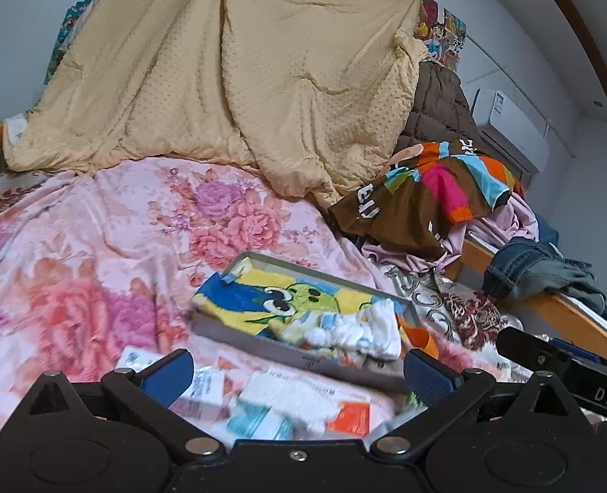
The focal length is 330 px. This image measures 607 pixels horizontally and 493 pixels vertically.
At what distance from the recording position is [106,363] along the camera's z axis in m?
0.28

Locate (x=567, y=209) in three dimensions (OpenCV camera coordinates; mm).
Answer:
(2328, -384, 2183)

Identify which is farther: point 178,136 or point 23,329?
point 178,136

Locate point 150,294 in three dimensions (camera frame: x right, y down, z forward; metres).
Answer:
(-0.210, 0.063, 0.411)

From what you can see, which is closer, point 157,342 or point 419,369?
point 419,369

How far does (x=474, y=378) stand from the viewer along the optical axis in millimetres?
88

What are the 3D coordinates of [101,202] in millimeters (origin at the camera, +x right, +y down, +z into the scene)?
(-368, -87, 515)

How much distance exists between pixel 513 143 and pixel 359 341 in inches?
71.07

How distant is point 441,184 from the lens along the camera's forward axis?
741 millimetres

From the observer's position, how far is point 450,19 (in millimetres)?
1290

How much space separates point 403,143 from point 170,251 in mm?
721

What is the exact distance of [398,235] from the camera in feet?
2.43

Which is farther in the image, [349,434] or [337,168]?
[337,168]

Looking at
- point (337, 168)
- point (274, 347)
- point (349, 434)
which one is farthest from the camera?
point (337, 168)

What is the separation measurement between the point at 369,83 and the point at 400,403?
0.94 m

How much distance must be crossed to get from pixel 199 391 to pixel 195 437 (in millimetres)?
249

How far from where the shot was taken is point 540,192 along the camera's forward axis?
82.93 inches

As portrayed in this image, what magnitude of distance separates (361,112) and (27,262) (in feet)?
3.04

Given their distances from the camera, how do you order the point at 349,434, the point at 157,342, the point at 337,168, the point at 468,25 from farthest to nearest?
the point at 468,25 > the point at 337,168 > the point at 157,342 > the point at 349,434

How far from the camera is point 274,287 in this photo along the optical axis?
0.58 metres

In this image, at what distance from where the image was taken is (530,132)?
1580 mm

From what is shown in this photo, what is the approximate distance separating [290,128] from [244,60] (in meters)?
0.28

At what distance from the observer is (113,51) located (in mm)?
782
